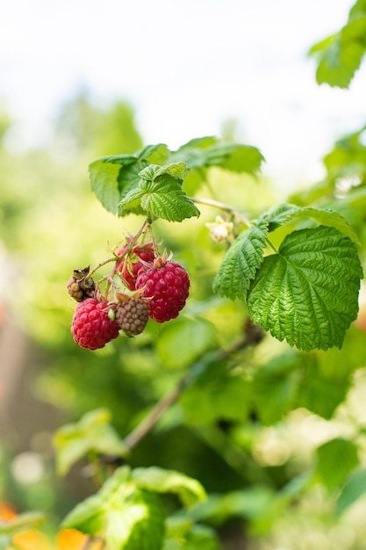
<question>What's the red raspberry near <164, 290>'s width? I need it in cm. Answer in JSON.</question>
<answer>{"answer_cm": 1.8}</answer>
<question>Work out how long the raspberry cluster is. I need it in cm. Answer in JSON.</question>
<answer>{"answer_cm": 4.3}</answer>
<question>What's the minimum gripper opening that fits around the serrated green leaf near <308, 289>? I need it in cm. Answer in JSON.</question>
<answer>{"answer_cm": 4.3}</answer>
